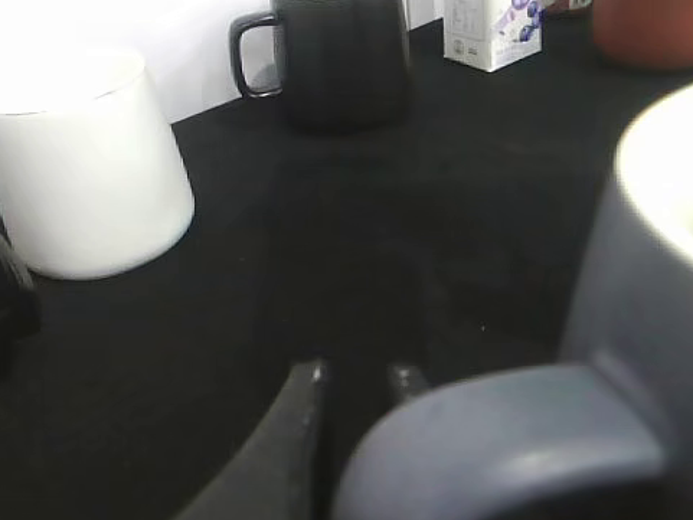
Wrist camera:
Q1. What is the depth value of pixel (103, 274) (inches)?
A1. 13.0

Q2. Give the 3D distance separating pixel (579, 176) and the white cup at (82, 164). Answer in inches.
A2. 9.5

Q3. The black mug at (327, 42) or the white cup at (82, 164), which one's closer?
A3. white cup

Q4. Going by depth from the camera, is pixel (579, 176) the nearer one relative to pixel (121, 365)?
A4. no

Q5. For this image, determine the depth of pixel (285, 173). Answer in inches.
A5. 15.6

